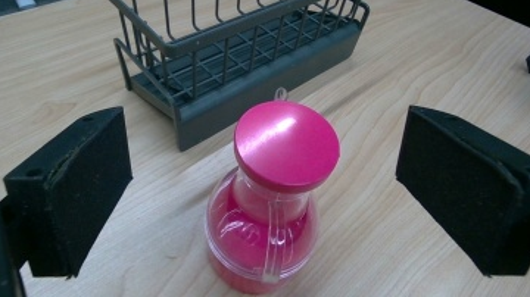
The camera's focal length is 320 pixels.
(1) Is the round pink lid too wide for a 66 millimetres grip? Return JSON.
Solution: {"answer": false}
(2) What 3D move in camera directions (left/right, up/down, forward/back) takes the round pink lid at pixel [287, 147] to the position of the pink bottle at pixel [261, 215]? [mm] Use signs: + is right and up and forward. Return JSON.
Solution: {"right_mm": -9, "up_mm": -32, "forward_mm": 19}
